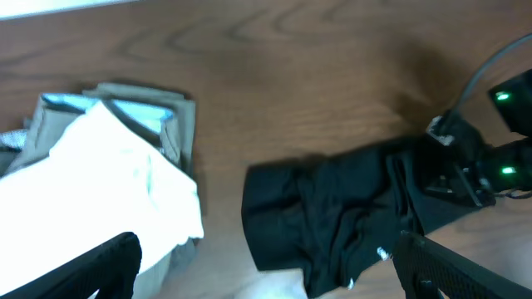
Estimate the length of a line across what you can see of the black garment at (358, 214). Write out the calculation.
Real span ≈ 19.3 cm
Edge pixels: (347, 154), (368, 267)
Span in the image = sqrt((368 - 347)^2 + (267 - 154)^2) = 115 px
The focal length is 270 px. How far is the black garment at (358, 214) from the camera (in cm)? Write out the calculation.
Depth = focal length * real span / span in the image = 270 * 19.3 / 115 = 45.3 cm
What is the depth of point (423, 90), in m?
0.532
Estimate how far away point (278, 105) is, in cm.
49.2
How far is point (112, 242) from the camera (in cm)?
8.1
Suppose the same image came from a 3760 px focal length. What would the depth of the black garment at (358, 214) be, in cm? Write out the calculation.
Depth = focal length * real span / span in the image = 3760 * 19.3 / 115 = 631.0 cm
